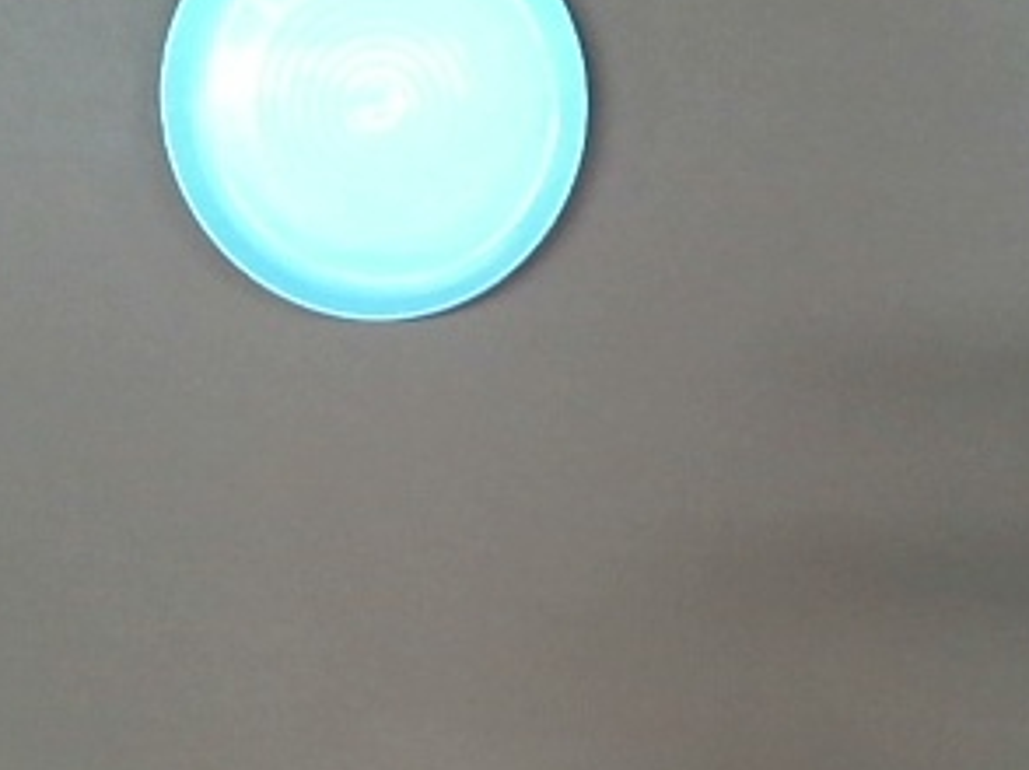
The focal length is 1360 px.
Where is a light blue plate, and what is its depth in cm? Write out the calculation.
Pixel: (372, 75)
Opposite edges: (162, 98), (586, 98)
Apparent size = 586 - 162 = 424 px
Physical size ≈ 18.4 cm
Depth = focal length × physical size / apparent size = 1360 × 18.4 / 424 = 59.0 cm
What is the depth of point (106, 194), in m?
0.612
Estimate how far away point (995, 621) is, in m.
0.647
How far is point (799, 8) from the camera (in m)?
0.591
